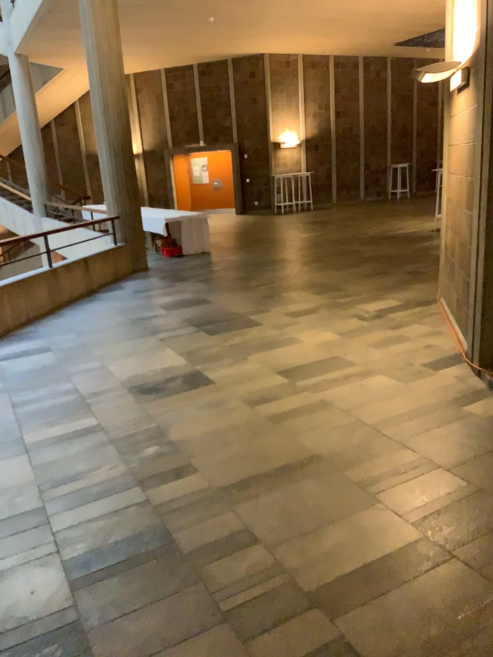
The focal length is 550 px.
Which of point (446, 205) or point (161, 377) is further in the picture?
point (446, 205)

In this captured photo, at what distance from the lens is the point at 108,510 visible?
262 cm

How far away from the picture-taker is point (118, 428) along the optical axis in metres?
3.46

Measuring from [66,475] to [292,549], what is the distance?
53.3 inches

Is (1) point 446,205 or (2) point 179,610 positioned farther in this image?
(1) point 446,205

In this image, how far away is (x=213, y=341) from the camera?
500 cm

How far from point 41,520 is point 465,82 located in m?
3.99

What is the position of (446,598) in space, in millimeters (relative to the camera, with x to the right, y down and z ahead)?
(721, 991, 1968)

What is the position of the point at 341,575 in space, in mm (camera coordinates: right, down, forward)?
(367, 969, 2098)

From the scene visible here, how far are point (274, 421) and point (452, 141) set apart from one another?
2.84 m

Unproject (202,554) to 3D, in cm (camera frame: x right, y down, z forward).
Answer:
(-18, 97, 228)

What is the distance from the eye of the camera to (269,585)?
208 centimetres

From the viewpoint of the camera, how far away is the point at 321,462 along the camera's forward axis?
291 centimetres

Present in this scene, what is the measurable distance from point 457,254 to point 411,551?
3028 mm

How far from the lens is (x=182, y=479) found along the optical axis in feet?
9.33

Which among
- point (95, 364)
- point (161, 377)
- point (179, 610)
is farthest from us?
point (95, 364)

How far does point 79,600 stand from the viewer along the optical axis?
6.81ft

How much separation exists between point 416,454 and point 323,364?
4.81 ft

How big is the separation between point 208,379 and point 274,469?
1384 mm

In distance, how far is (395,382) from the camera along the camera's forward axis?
3855 mm

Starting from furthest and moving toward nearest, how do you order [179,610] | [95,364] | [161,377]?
[95,364], [161,377], [179,610]

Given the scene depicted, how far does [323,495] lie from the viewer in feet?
8.58

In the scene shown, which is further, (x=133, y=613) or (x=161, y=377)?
(x=161, y=377)
